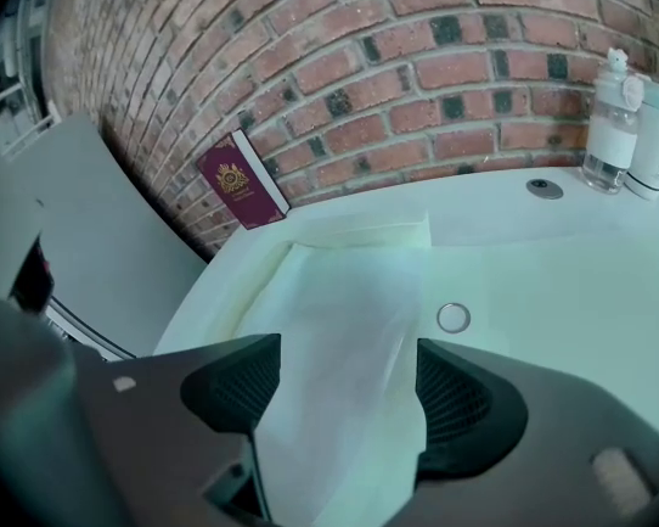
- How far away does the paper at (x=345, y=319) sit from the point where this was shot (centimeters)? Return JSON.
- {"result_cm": 18.8}
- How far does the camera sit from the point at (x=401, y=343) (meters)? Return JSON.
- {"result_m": 0.146}
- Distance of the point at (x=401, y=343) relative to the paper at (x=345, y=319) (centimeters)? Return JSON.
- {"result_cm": 6.3}
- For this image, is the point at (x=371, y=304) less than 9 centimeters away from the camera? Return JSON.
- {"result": false}
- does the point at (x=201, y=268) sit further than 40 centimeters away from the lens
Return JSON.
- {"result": true}
